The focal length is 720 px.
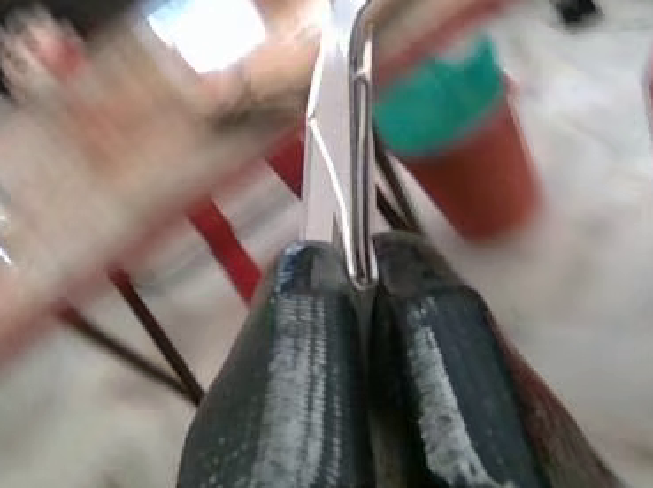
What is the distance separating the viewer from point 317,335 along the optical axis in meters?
0.067

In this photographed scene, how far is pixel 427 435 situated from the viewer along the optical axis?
6.2 centimetres

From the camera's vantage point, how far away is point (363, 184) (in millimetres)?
95

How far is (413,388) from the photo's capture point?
0.215 ft

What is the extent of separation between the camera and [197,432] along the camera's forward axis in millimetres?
65

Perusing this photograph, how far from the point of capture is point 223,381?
68 mm

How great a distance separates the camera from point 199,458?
6.2 centimetres
